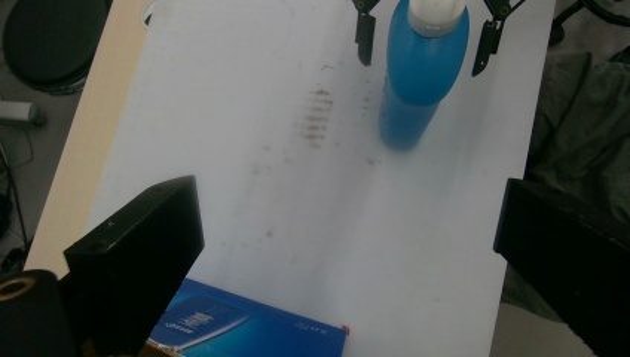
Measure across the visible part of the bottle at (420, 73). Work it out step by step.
Physical size ≈ 4.9 cm
Edge pixels: (386, 70), (455, 77)
Size in the image = √((455 − 386)² + (77 − 70)²) = 69 px
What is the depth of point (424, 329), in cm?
33.7
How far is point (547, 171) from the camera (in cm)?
45.5
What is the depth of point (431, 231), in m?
0.350
